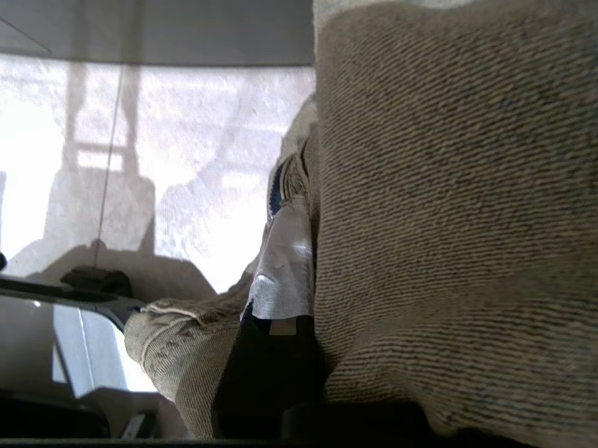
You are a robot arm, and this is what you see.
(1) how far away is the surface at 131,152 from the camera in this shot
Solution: about 637 mm
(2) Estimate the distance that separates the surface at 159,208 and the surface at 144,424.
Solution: about 341 mm
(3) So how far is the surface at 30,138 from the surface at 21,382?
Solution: about 424 mm
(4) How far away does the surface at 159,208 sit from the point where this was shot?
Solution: about 632 mm
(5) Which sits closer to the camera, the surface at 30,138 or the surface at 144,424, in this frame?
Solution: the surface at 144,424
